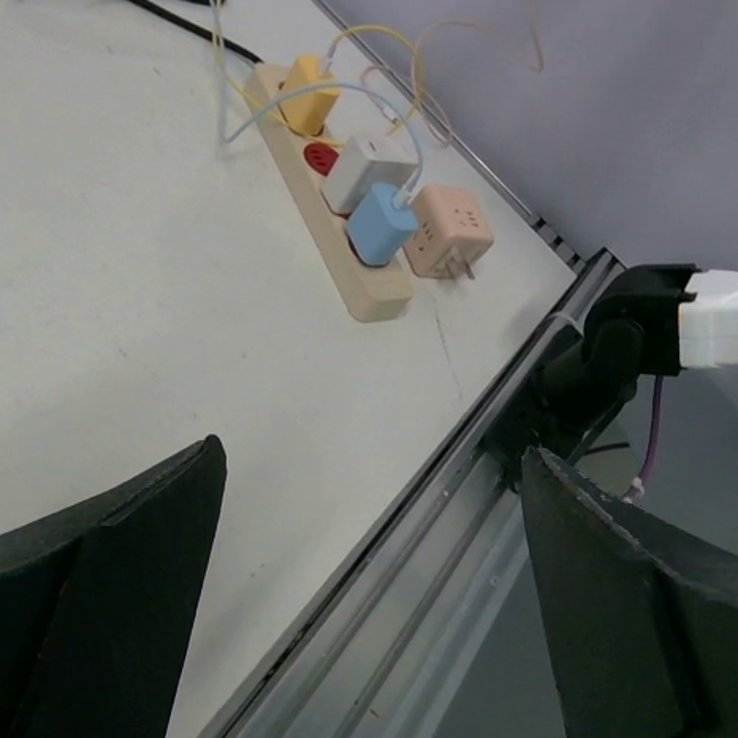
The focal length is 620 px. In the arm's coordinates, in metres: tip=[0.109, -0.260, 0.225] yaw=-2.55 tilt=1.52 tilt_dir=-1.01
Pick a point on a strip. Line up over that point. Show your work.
Strip: pixel (368, 293)
Spot straight below the gripper: (153, 644)
Gap right in the image ~ 0.087 m
Gap up in the image ~ 0.252 m
Image right, in the arm's axes = (cos(yaw), sin(yaw)) = (cos(-2.55), sin(-2.55)) = (-0.830, -0.558)
Image up, in the arm's axes = (-sin(yaw), cos(yaw)) = (0.558, -0.830)
Move = gap right * image right + gap up * image up = 0.087 * (-0.830, -0.558) + 0.252 * (0.558, -0.830) = (0.068, -0.258) m
New position = tip + move = (0.109, -0.260) + (0.068, -0.258) = (0.177, -0.518) m
Length of the move = sqrt(0.068**2 + (-0.258)**2) = 0.267 m
Already lined up (within 0.02 m)? 0.267 >= 0.02, so no
